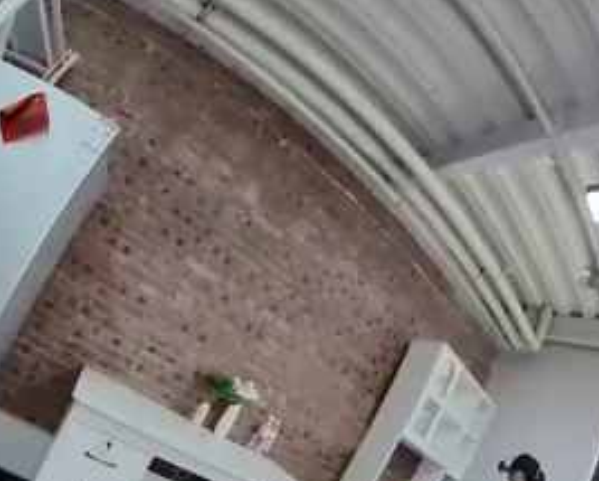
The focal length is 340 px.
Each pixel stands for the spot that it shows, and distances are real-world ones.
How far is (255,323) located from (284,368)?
323 mm

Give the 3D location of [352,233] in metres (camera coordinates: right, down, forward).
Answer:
(0.331, -0.046, 2.280)

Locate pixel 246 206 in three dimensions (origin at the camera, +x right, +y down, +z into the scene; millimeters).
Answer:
(-277, -186, 1895)

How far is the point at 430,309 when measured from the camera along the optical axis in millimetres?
2634

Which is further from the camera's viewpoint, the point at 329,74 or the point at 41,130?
the point at 329,74

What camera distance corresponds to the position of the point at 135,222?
154.7 cm

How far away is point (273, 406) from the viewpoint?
1778mm

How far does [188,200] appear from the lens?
1.719 m

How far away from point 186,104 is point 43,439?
6.162ft

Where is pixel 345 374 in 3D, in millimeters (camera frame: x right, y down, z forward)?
(322, 826, 2094)

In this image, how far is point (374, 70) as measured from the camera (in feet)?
6.930

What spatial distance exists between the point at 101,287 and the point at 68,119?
2.626 ft

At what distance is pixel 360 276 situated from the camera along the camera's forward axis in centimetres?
226.9

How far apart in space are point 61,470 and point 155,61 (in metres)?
2.023

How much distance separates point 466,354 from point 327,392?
1.559 m

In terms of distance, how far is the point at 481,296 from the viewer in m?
2.766

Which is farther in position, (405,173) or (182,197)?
(405,173)

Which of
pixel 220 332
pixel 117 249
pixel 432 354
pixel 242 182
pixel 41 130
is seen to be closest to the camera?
pixel 41 130

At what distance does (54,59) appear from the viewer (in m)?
1.361

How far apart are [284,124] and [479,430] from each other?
2.648 metres

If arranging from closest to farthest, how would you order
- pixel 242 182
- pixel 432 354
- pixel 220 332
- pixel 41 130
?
pixel 41 130
pixel 220 332
pixel 242 182
pixel 432 354

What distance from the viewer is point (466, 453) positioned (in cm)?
232.6
